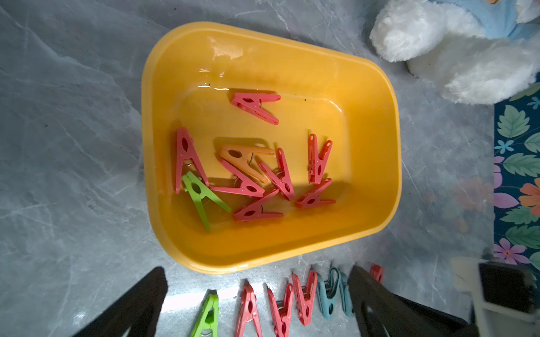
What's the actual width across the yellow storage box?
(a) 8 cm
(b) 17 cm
b
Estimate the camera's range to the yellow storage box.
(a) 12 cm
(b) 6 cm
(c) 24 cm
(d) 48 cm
a
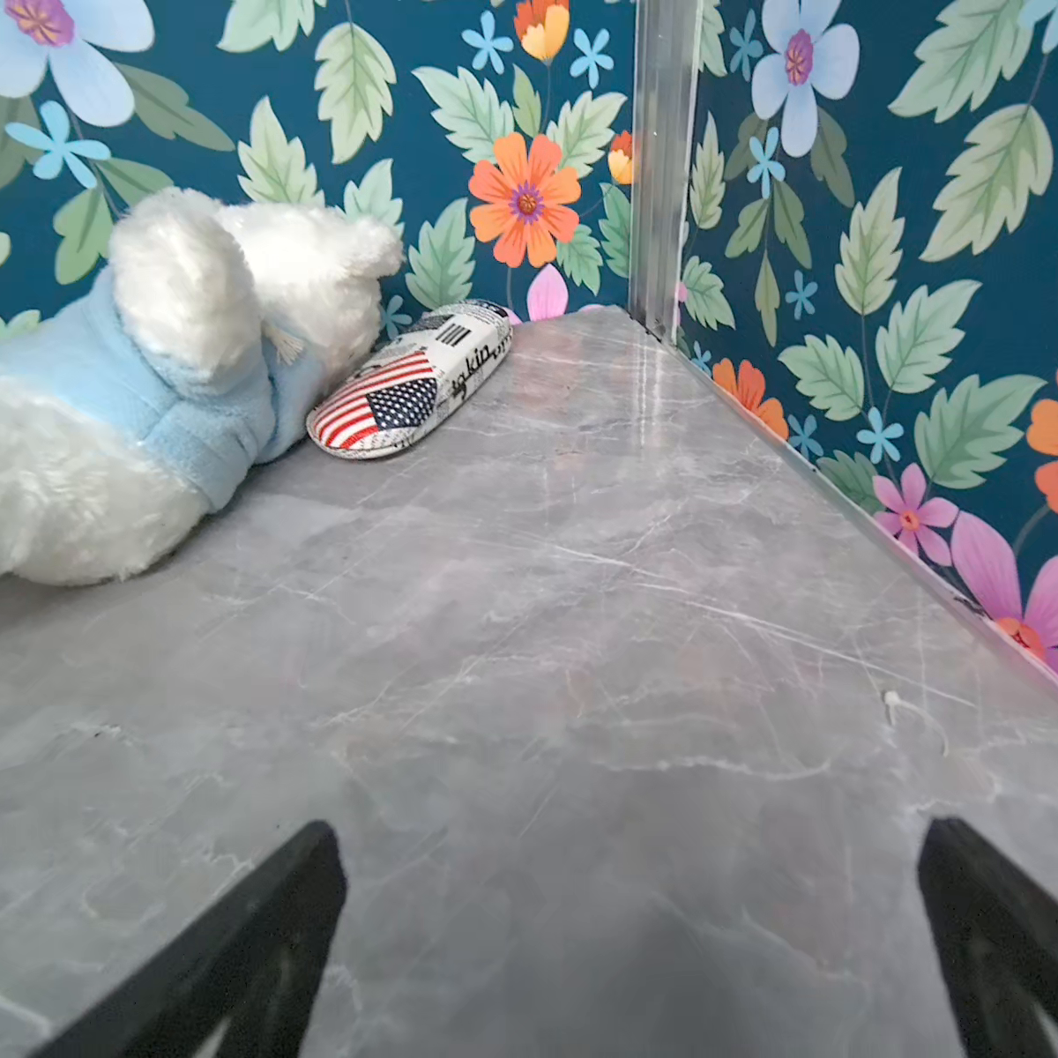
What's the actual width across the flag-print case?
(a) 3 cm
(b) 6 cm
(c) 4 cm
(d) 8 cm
b
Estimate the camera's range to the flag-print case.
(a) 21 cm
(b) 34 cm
b
